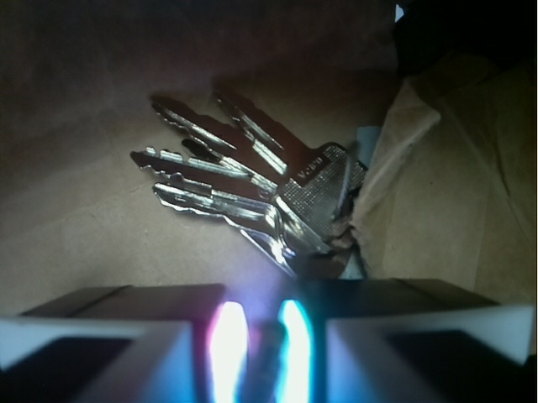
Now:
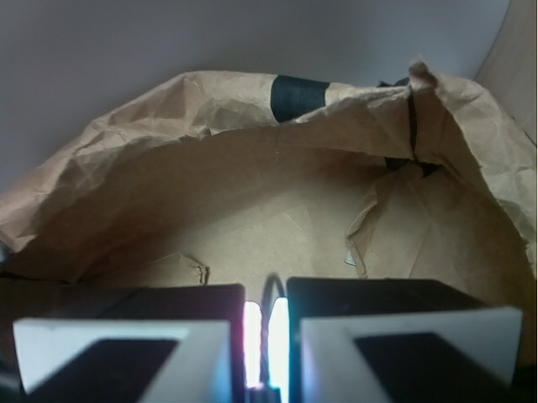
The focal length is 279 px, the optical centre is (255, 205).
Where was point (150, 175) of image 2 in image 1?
out of view
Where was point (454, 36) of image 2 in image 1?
out of view
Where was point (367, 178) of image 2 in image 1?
[362, 93]
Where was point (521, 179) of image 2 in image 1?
out of view
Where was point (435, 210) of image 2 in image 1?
[504, 151]
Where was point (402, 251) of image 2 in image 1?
[453, 242]
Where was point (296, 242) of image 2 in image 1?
[217, 243]
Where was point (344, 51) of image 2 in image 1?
out of view
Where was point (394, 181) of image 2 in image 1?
[420, 96]
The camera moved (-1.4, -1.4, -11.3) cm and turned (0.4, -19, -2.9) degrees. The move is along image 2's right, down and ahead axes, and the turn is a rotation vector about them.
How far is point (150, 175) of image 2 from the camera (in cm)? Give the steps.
In image 1: out of view, so can't triangulate
Estimated depth ≈ 15.9 cm
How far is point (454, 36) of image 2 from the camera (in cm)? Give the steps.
In image 1: out of view, so can't triangulate
Estimated depth ≈ 14.7 cm
